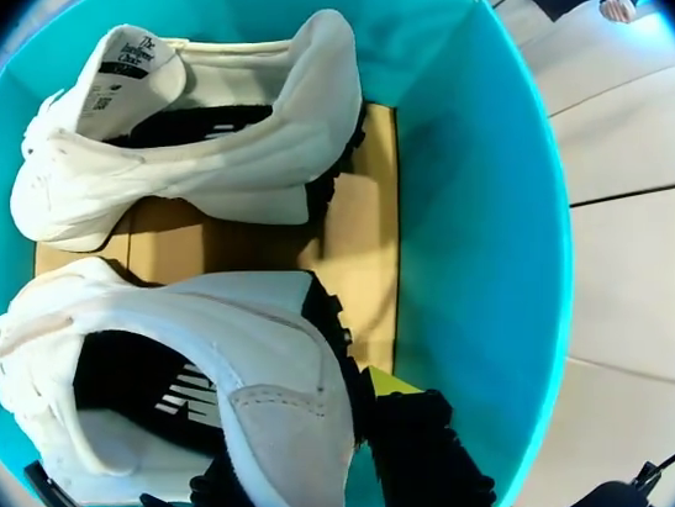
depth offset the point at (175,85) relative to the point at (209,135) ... -0.035 m.
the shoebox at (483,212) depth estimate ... 0.109 m.
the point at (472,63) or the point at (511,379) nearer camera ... The point at (511,379).
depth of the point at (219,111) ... 0.136 m.
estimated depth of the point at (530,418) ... 0.064 m.
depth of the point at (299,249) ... 0.181 m.
